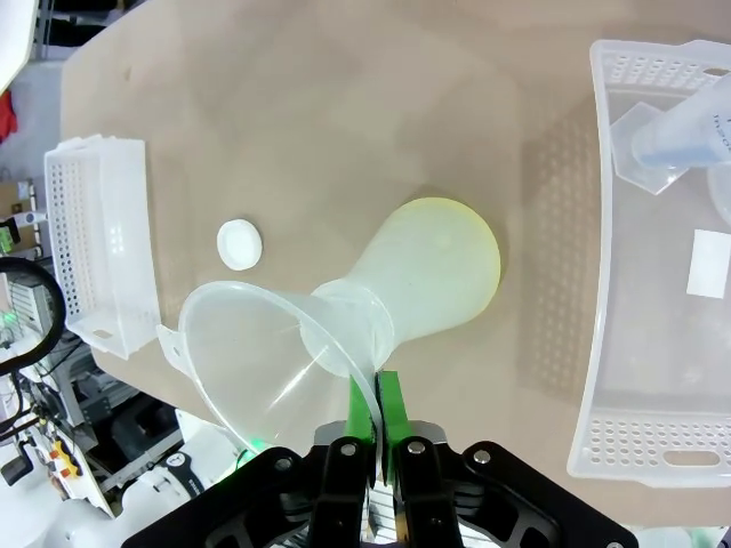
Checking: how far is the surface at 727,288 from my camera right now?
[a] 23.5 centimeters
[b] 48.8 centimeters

[a]

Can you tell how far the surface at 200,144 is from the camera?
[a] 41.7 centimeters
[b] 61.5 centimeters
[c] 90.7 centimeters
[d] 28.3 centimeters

[a]

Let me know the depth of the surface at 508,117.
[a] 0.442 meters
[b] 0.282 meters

[b]

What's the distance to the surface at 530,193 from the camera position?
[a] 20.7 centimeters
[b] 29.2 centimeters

[b]

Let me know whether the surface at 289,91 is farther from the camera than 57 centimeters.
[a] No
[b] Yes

[a]

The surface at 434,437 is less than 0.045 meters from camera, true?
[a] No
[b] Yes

[a]

